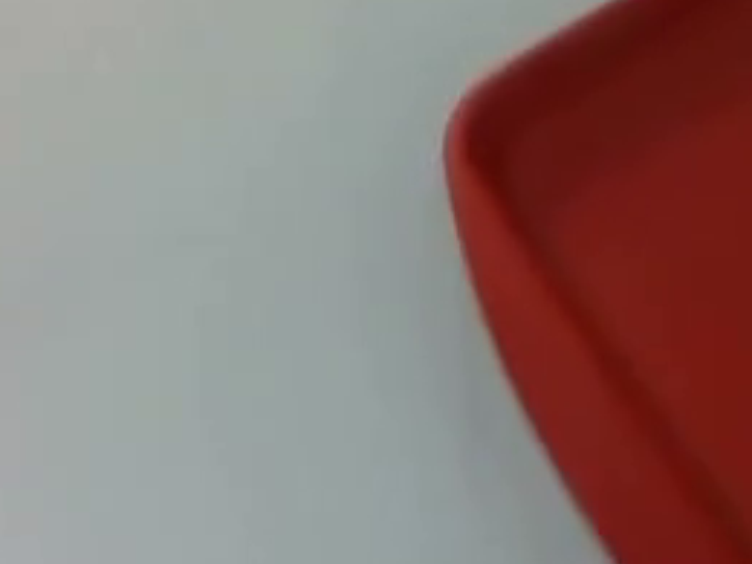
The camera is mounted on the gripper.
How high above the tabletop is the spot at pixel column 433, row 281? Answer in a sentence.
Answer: The spot at pixel column 433, row 281 is 0 millimetres above the tabletop.
